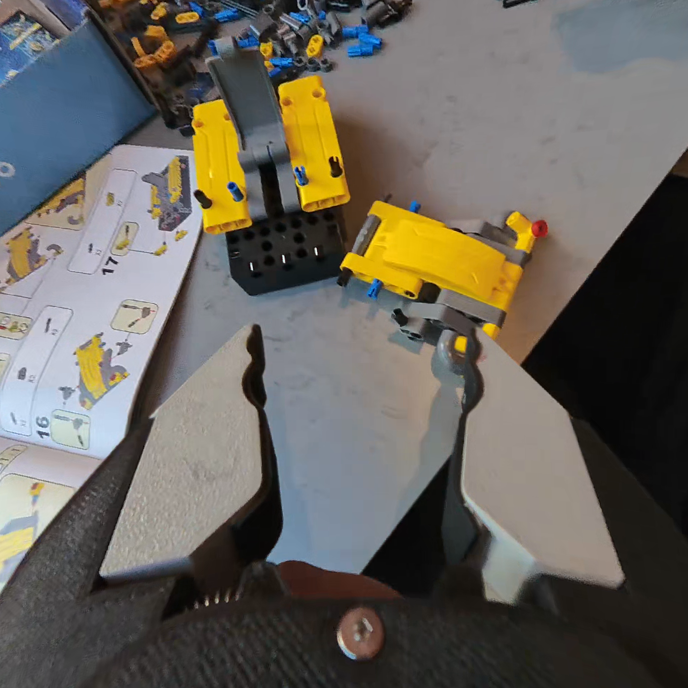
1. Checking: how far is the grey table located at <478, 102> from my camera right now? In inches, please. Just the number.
8.9
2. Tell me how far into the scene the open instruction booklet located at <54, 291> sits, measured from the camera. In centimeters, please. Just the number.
22.6
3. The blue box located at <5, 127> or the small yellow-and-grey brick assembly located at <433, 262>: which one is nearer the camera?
small yellow-and-grey brick assembly
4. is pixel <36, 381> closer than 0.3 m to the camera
Yes.
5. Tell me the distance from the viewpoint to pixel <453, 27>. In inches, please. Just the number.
9.6
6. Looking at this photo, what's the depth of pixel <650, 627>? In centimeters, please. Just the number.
4.9
